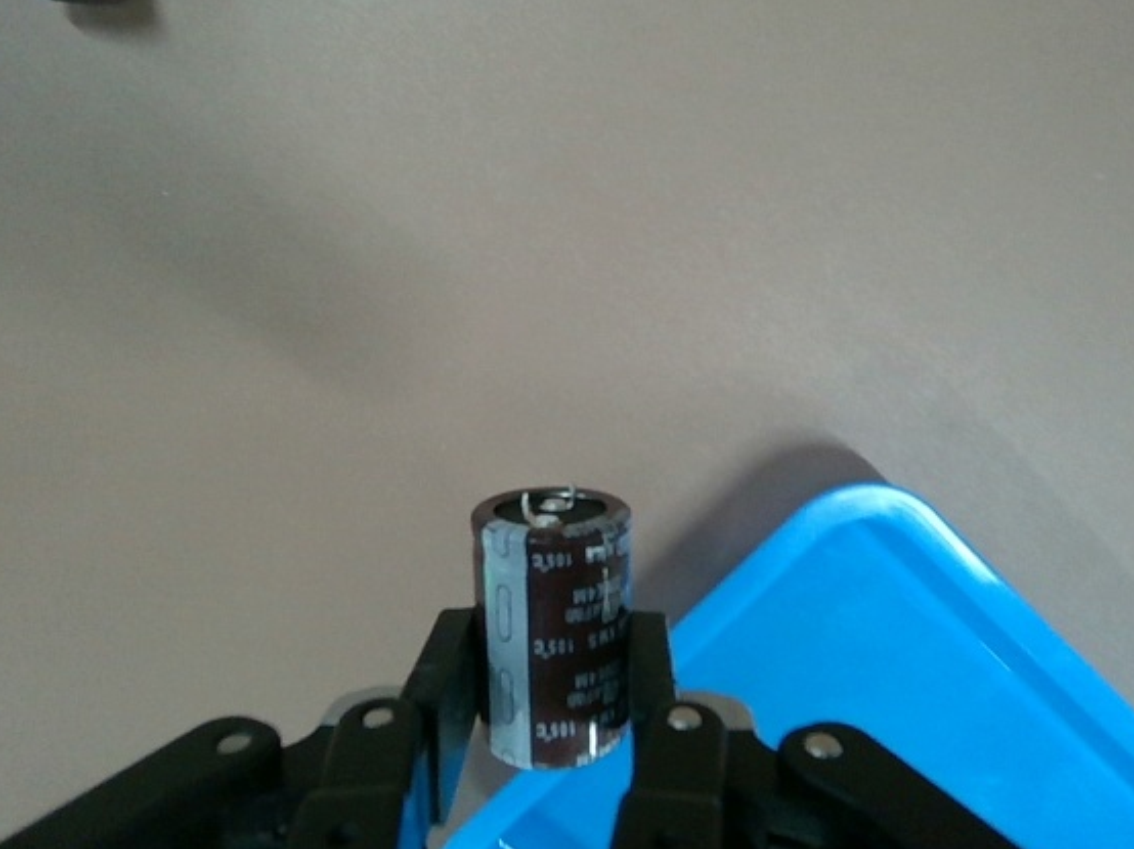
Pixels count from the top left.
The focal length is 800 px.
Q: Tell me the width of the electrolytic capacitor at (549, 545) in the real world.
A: About 27 mm.
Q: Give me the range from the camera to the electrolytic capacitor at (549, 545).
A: About 136 mm.
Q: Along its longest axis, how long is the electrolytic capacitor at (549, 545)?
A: About 51 mm.
